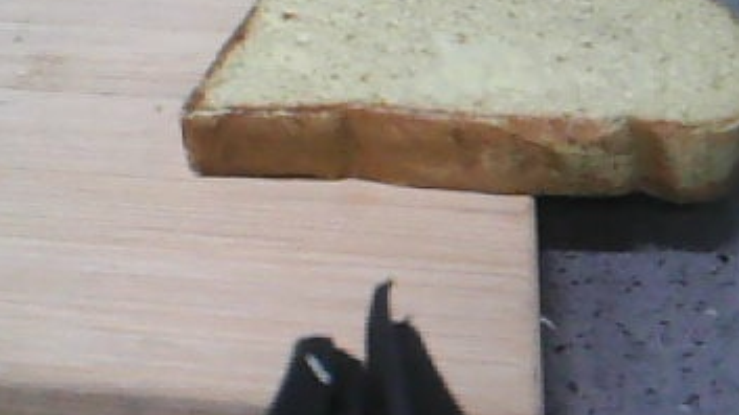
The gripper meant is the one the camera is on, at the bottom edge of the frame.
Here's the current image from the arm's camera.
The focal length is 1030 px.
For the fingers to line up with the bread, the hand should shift 3.2 centimetres to the right.
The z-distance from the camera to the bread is 26.5 centimetres.
